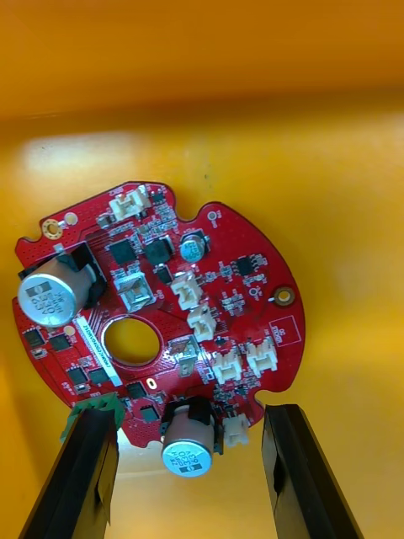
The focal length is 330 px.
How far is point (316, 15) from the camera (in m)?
0.091
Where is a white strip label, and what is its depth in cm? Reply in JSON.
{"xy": [98, 350], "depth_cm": 10.8}
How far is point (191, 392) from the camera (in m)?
0.109
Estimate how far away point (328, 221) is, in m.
0.106
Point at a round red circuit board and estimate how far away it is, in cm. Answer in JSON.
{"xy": [161, 319], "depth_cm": 10.1}
